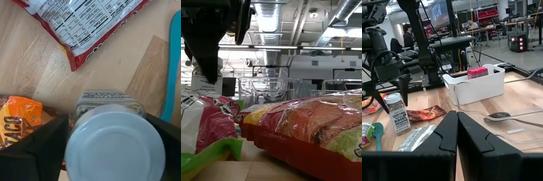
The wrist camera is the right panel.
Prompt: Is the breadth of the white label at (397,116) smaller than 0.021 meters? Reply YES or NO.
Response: NO.

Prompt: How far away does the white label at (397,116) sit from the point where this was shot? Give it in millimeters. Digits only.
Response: 427

